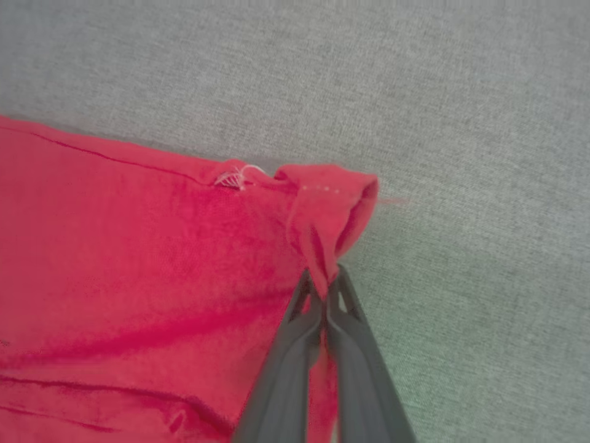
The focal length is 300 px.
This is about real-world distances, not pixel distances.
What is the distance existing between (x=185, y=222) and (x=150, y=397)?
0.072 m

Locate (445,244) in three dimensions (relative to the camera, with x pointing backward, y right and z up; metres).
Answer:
(-0.135, 0.070, -0.011)

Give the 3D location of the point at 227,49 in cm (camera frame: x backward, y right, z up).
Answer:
(-15.8, -3.4, 8.9)

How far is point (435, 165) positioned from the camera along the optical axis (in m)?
0.141

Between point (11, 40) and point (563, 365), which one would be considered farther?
point (11, 40)

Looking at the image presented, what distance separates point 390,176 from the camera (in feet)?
0.464

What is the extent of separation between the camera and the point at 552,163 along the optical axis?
0.453 feet

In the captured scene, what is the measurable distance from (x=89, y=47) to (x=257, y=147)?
10.9 cm

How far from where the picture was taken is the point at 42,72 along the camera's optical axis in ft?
0.540

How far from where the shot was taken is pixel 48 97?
0.529 ft

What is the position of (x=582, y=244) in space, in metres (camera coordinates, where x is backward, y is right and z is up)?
(-0.131, 0.136, -0.011)

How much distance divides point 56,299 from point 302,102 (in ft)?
0.458

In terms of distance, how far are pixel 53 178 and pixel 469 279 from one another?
0.193 m

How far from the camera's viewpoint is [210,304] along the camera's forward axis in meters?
0.129

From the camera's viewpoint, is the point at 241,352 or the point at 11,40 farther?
the point at 11,40

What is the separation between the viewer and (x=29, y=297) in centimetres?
13.3

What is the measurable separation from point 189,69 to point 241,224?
8.8cm

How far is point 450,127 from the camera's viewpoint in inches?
5.66

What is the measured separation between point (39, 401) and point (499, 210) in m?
0.217

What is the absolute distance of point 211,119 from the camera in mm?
152
